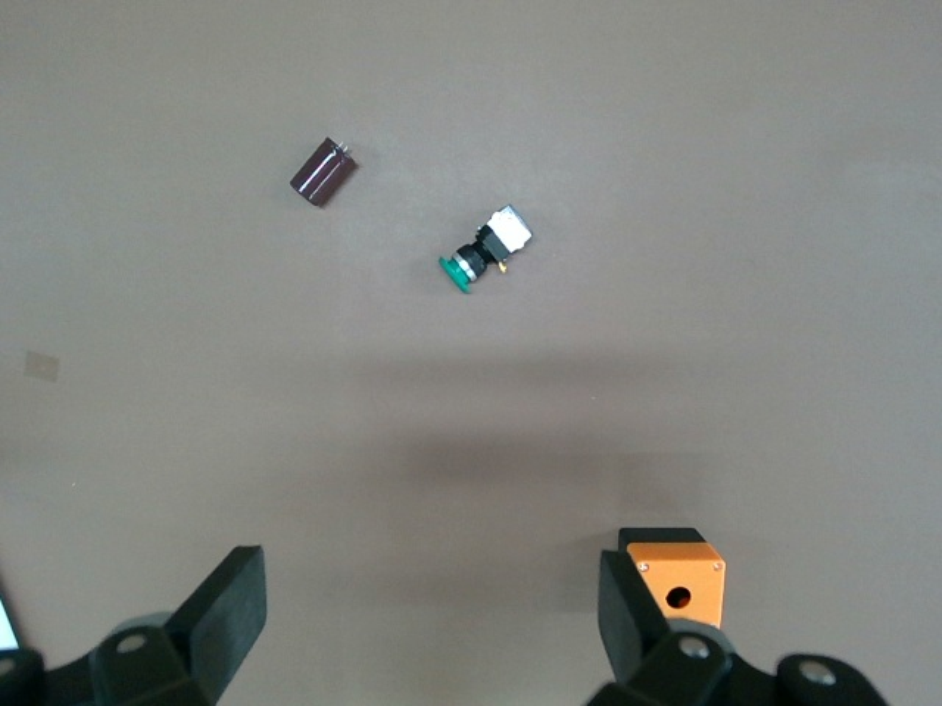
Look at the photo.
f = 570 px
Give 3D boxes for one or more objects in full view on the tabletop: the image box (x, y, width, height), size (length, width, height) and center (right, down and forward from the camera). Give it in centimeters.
- dark brown capacitor: [290, 138, 66, 69]; [5.4, 3.1, 2.4]; [-12.3, -15.4, 48.6] cm

